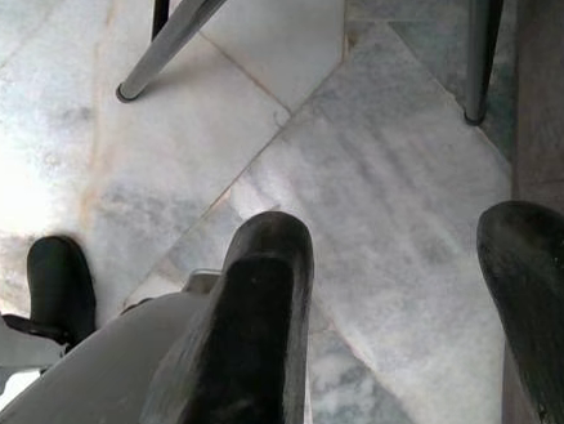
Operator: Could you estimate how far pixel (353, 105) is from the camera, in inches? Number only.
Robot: 24.9
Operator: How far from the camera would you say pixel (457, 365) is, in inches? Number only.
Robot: 24.2
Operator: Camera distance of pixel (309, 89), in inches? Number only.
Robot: 25.0
